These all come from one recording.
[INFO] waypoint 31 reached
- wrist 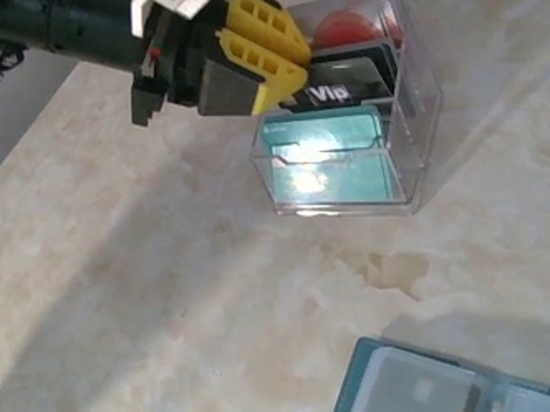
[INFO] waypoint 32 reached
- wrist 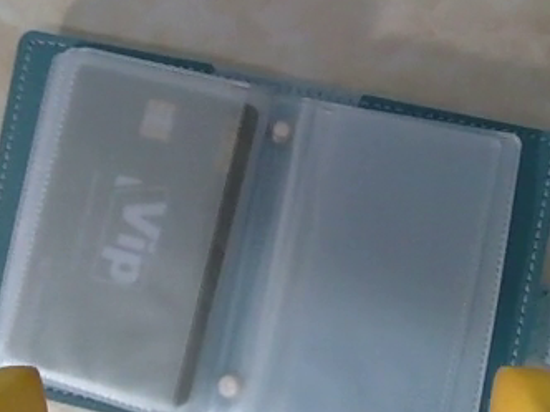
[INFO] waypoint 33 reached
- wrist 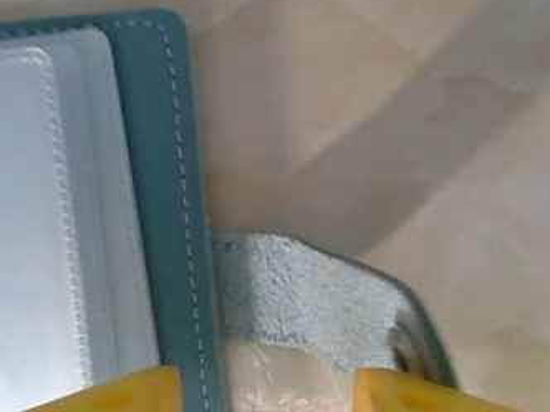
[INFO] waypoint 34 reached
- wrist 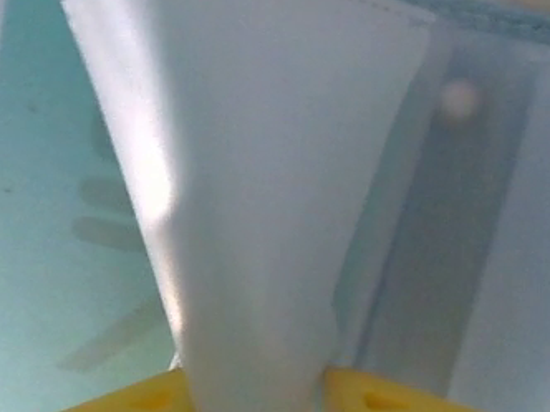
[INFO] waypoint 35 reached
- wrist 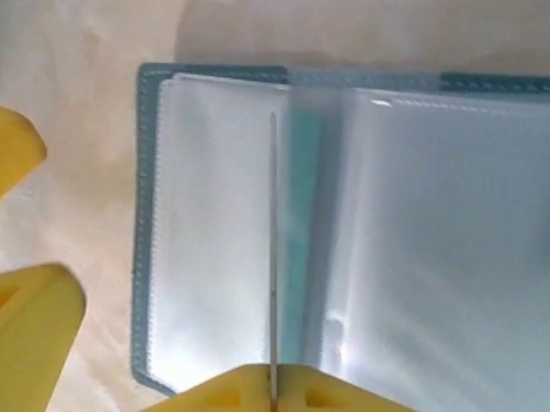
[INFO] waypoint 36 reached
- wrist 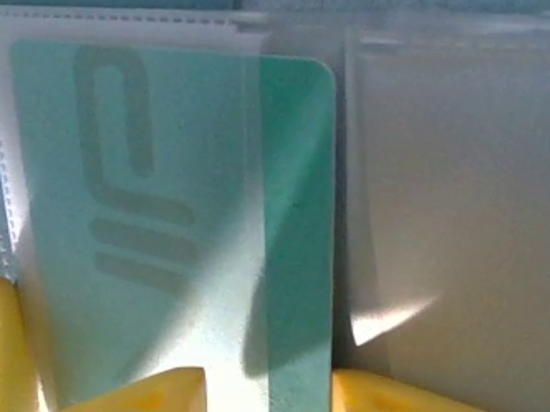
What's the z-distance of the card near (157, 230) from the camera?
Roughly 10.1 cm from the viewpoint.
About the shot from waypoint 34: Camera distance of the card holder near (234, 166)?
8.7 cm or so.
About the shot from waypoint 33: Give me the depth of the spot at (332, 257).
Looks like 12.4 cm.
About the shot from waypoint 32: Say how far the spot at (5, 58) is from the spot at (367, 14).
About 11.0 cm apart.
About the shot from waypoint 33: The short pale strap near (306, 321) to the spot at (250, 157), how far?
Around 3.3 cm, point to point.
